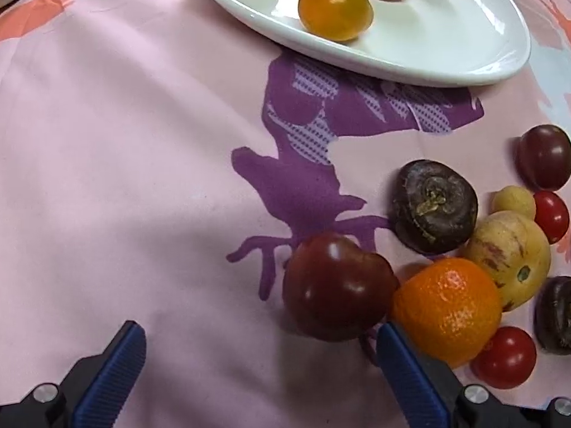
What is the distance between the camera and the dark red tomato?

I'd estimate 111 mm.

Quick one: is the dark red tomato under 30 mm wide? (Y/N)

N

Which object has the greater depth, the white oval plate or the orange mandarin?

The white oval plate is further away.

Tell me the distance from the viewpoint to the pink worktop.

Roughly 149 mm.

